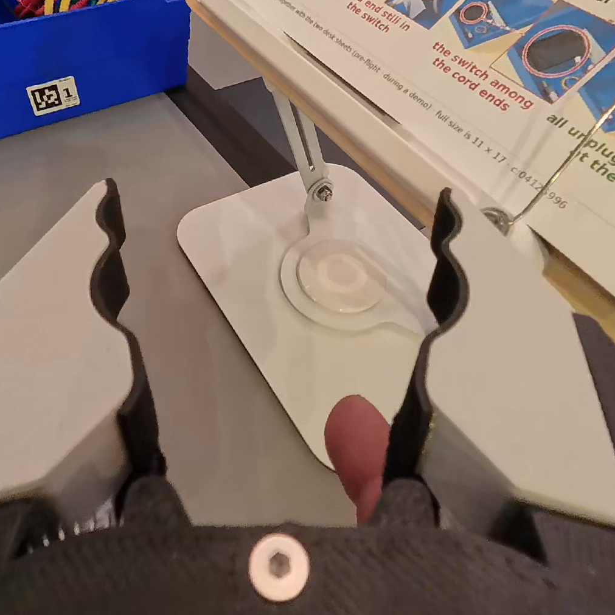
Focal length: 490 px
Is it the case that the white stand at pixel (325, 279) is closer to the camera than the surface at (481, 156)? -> no
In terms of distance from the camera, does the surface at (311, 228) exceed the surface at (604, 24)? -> yes
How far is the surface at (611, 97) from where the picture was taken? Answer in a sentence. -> Relative to the camera, the surface at (611, 97) sits at a depth of 14.9 cm.
